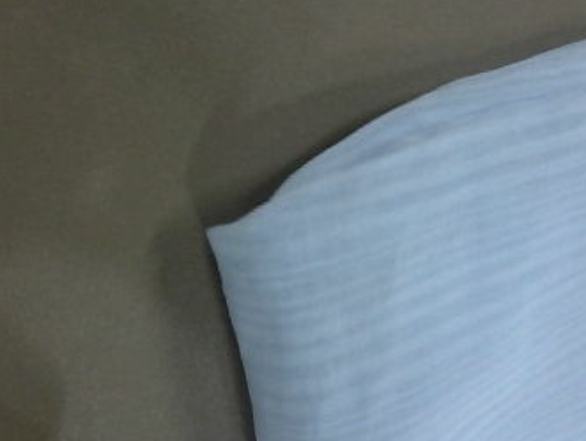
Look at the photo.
Relative to the camera, the spot at [562, 277] sits at a depth of 19.8cm.
The Euclidean distance from the spot at [395, 32] to the spot at [482, 32] measures 2.4cm.
Looking at the spot at [512, 64] and the spot at [7, 392], the camera sits closer to the spot at [7, 392].
